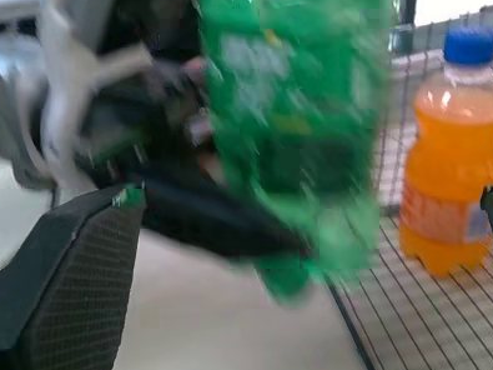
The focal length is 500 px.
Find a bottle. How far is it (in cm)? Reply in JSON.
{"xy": [463, 105], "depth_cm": 27.6}
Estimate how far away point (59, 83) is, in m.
0.178
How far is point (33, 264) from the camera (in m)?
0.066
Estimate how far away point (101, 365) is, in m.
0.077
